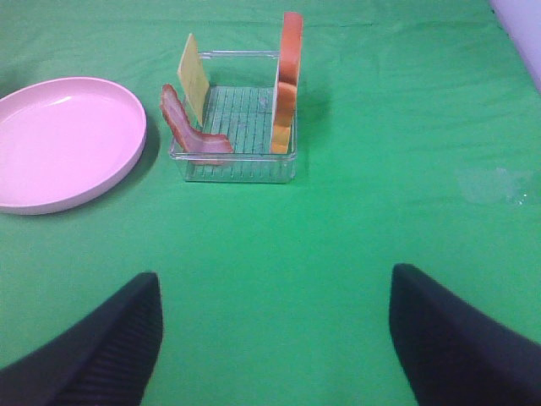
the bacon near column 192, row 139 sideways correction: 82 mm left.
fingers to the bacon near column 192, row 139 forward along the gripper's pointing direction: 376 mm.
